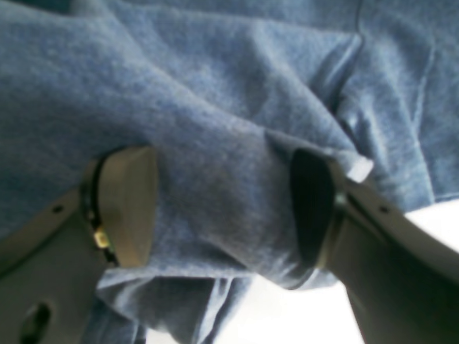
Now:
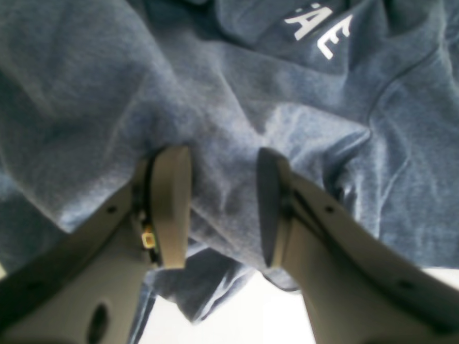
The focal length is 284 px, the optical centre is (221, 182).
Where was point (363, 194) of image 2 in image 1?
[380, 118]
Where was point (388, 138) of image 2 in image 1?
[395, 34]
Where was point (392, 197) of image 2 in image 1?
[429, 108]
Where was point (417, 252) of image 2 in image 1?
out of view
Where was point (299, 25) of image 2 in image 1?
out of view
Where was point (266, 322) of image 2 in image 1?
[301, 325]
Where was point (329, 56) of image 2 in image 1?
out of view
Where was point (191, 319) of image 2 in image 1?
out of view
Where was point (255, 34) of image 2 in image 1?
out of view
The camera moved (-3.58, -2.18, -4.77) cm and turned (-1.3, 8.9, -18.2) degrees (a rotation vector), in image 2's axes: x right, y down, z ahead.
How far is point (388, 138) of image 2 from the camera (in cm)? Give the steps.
Match in image 1: (395, 34)
Lens distortion: small
With the camera's turn undone = (395, 34) rotated by (1.3, -8.9, 18.2) degrees = (375, 90)
Shift in y = 90 − 138 = -48 px
Pixels from centre = 90 − 182 = -92 px
Depth = (focal length × move down − pixels from centre × move ahead) / shift = (284 × (-2.18) − (-92) × (-4.77)) / (-48) = (-619.12 − 438.84) / (-48) = -1057.96 / (-48) = 22.0 cm
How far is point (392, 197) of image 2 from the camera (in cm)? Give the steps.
Match in image 1: (429, 108)
Lens distortion: small
With the camera's turn undone = (429, 108) rotated by (1.3, -8.9, 18.2) degrees = (381, 165)
Shift in y = 165 − 197 = -32 px
Pixels from centre = 165 − 182 = -17 px
Depth = (focal length × move down − pixels from centre × move ahead) / shift = (284 × (-2.18) − (-17) × (-4.77)) / (-32) = (-619.12 − 81.09) / (-32) = -700.21 / (-32) = 21.9 cm
